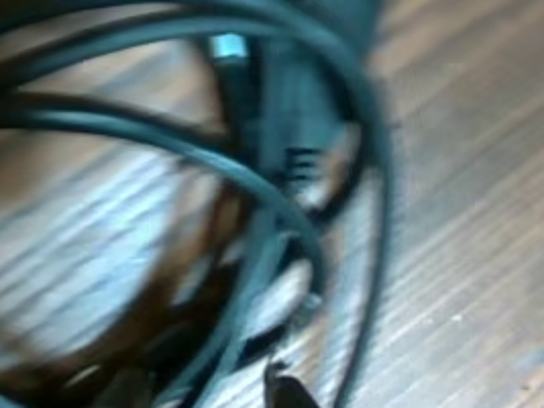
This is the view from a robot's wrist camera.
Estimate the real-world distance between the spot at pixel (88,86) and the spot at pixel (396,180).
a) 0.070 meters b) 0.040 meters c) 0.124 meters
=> a
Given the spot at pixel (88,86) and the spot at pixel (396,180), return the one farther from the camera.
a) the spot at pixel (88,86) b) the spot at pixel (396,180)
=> b
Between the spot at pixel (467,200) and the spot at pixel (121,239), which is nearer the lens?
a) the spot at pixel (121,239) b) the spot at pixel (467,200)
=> a
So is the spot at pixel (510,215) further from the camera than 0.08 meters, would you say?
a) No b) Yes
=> b
